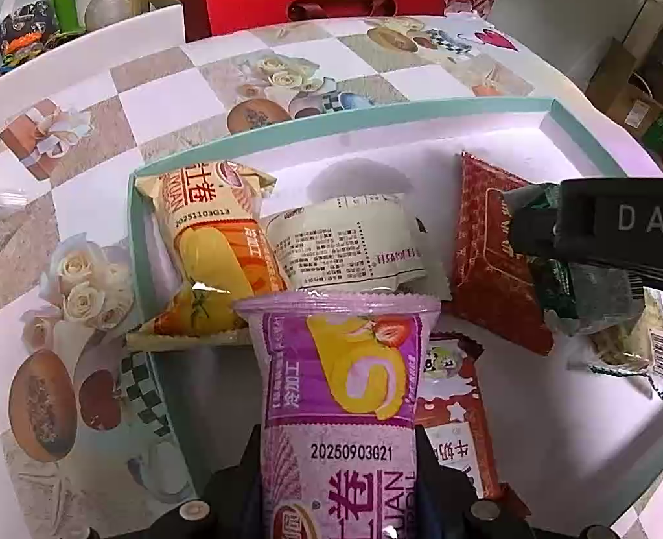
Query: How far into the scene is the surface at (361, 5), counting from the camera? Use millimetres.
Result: Approximately 425mm.
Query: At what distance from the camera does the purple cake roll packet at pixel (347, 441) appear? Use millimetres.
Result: 81mm, roughly.
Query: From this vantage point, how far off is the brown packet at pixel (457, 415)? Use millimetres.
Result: I'd say 126mm.
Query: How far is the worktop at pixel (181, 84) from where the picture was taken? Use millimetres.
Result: 256mm.
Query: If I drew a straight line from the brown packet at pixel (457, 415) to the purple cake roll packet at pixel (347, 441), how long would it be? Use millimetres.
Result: I get 62mm.
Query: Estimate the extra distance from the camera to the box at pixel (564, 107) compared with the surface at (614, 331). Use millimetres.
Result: Roughly 88mm.
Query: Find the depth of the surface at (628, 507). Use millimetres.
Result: About 107mm from the camera.
